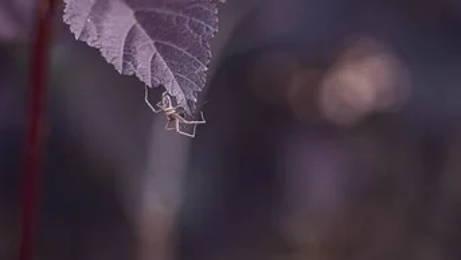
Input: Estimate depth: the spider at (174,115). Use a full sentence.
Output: The range from the camera to the spider at (174,115) is 26.7cm.
